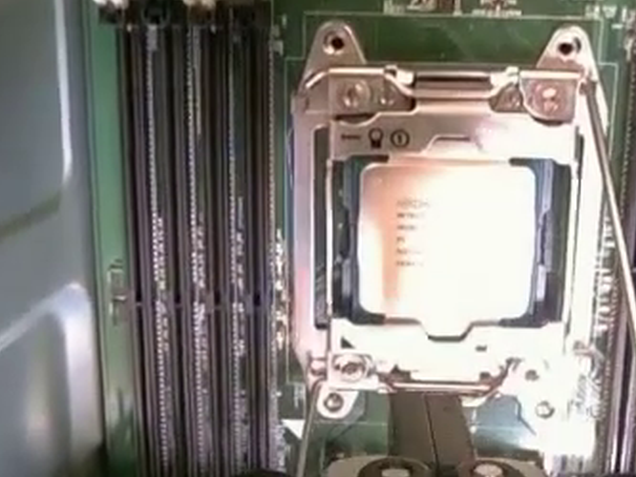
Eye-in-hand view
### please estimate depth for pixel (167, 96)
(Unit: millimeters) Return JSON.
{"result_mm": 182}

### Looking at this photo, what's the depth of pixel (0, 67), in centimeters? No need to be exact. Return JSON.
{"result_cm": 16}

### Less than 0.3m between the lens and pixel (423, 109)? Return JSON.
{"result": true}

